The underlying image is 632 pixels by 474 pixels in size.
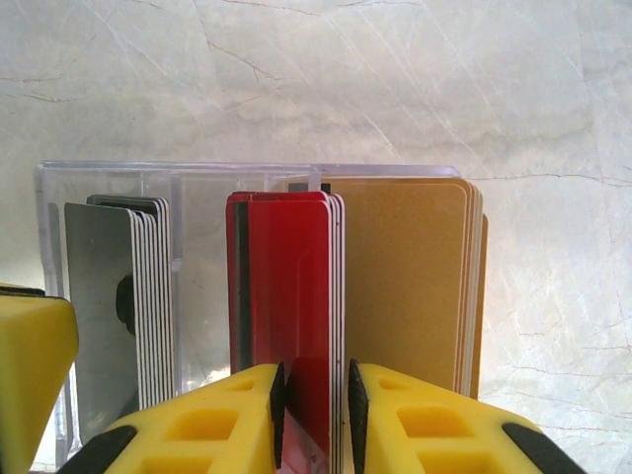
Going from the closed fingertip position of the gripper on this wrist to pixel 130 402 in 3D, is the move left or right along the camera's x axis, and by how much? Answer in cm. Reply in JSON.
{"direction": "left", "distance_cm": 4.8}

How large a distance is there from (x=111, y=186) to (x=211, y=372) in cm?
7.9

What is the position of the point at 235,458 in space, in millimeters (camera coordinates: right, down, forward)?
(-11, 32, 55)

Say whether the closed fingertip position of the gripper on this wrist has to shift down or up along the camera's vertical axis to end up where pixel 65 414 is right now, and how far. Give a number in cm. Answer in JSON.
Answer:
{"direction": "down", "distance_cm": 3.0}

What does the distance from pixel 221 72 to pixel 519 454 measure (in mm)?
138

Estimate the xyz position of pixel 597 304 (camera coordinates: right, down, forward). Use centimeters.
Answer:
(13.4, 3.1, 18.0)

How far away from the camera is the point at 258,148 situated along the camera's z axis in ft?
0.473

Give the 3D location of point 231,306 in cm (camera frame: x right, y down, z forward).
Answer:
(-2.1, 1.8, 10.4)

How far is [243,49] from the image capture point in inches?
5.46

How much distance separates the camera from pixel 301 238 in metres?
0.085

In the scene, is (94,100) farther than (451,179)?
Yes

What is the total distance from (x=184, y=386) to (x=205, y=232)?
0.061 m

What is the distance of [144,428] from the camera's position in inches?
2.49

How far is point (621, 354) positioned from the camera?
0.186 meters

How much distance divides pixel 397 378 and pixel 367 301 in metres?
0.020

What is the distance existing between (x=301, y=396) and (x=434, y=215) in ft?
0.170

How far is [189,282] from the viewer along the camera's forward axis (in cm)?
14.6

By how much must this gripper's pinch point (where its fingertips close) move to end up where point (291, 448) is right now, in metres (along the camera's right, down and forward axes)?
(-0.006, 0.016, 0.001)

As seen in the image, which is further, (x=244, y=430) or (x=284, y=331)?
(x=284, y=331)

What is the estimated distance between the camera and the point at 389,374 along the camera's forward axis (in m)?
0.081

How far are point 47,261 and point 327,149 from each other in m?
0.109

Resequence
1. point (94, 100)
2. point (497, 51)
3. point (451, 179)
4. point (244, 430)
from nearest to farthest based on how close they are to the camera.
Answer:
point (244, 430) → point (451, 179) → point (94, 100) → point (497, 51)

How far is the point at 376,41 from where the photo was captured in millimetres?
147

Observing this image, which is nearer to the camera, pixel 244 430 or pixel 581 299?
pixel 244 430

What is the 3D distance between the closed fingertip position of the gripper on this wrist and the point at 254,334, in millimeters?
20

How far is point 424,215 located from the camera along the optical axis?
89mm

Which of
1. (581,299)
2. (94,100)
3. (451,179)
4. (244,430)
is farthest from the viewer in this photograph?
(581,299)
